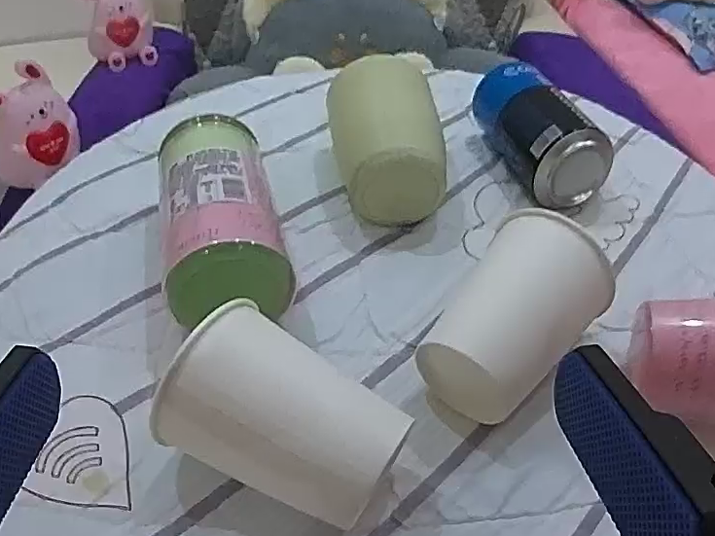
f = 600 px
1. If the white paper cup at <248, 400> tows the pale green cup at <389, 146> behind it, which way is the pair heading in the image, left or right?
left
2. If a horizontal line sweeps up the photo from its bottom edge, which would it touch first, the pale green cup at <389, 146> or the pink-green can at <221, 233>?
the pink-green can
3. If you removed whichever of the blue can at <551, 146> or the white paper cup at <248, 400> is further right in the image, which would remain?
the white paper cup
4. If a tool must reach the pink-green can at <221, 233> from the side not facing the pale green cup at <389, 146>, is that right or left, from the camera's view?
left
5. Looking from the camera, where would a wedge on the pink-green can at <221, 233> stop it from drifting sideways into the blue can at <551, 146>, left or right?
right
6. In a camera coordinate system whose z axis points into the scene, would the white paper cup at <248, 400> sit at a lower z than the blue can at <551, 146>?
yes
